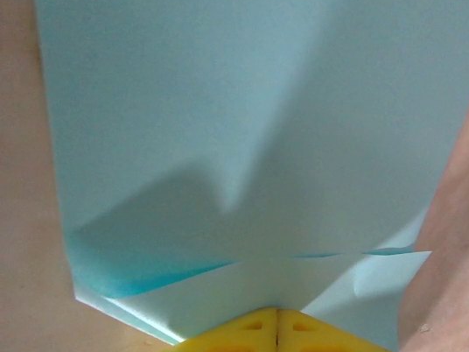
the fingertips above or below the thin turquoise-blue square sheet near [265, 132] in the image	Below.
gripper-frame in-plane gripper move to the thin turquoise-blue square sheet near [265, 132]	3 millimetres to the left / 54 millimetres up.
